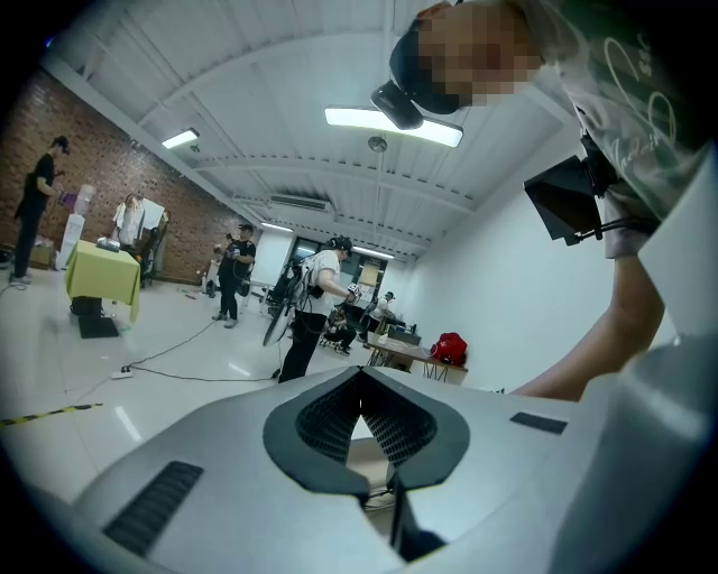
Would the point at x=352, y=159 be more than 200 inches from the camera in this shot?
No
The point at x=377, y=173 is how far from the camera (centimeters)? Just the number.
201.9
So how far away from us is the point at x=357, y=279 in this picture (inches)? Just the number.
185.2
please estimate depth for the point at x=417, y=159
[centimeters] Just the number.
180.1
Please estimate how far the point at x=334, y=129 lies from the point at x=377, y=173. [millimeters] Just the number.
789
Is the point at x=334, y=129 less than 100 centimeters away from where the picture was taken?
No
